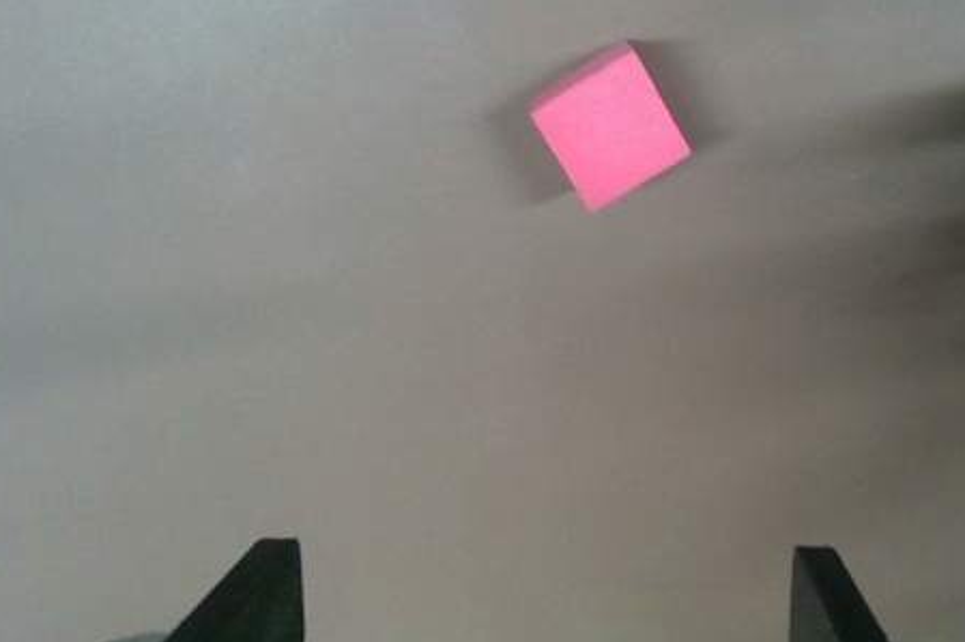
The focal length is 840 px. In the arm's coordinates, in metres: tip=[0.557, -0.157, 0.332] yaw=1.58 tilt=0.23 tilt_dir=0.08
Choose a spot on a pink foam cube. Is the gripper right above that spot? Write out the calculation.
Pink foam cube: pixel (613, 129)
Spot straight below the gripper: (570, 205)
Gap right in the image ~ 0.024 m
Gap up in the image ~ 0.052 m
Image right, in the arm's axes = (cos(yaw), sin(yaw)) = (cos(1.58), sin(1.58)) = (-0.009, 1.000)
Image up, in the arm's axes = (-sin(yaw), cos(yaw)) = (-1.000, -0.009)
Move = gap right * image right + gap up * image up = 0.024 * (-0.009, 1.000) + 0.052 * (-1.000, -0.009) = (-0.052, 0.024) m
New position = tip + move = (0.557, -0.157) + (-0.052, 0.024) = (0.505, -0.133) m
Distance to move = sqrt((-0.052)**2 + 0.024**2) = 0.057 m
Lined up (within 0.02 m)? 0.057 >= 0.02, so no
